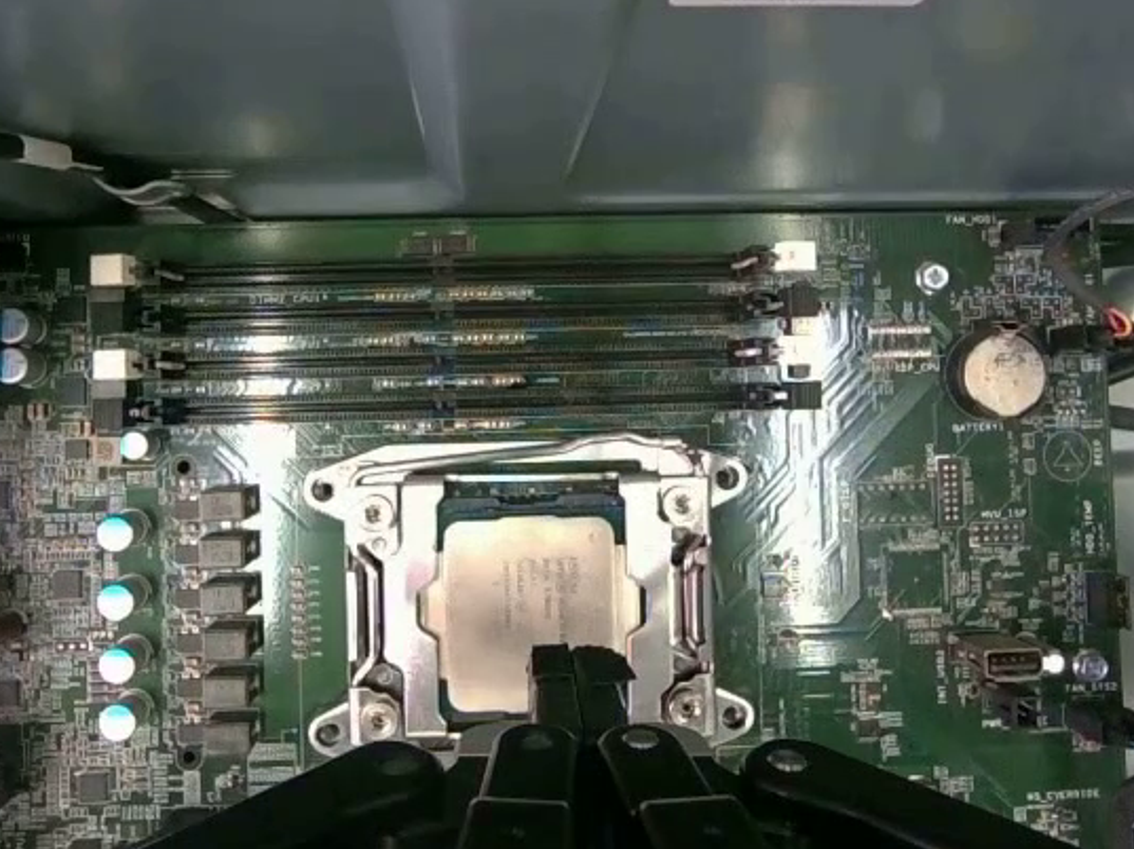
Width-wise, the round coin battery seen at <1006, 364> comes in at 24 millimeters.
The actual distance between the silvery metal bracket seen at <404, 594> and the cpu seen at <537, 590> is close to 30 millimeters.
